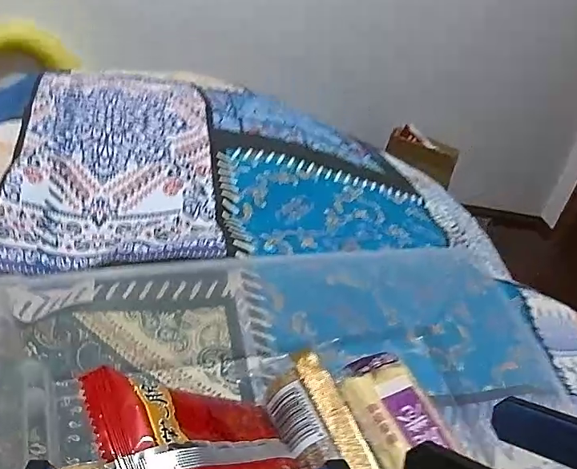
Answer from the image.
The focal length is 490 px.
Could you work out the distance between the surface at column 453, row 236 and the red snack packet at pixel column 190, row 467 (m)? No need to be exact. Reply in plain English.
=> The segment joining the surface at column 453, row 236 and the red snack packet at pixel column 190, row 467 has a length of 0.40 m.
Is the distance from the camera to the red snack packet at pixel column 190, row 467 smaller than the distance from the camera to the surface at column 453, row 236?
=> yes
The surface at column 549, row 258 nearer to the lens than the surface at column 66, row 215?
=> no
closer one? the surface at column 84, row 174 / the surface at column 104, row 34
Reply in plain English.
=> Of the surface at column 84, row 174 and the surface at column 104, row 34, the camera is closer to the surface at column 84, row 174.
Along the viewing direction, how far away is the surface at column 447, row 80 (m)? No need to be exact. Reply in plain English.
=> The surface at column 447, row 80 has a depth from the camera of 1.53 m.
